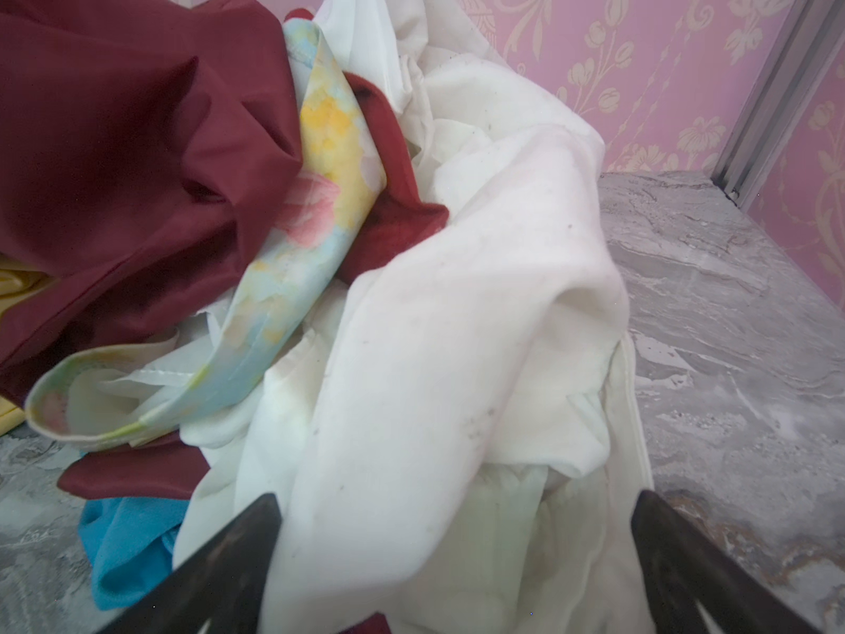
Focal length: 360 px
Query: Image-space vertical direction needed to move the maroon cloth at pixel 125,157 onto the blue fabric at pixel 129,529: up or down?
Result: down
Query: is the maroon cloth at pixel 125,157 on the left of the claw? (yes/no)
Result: yes
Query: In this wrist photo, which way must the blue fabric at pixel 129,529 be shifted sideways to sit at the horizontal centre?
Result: right
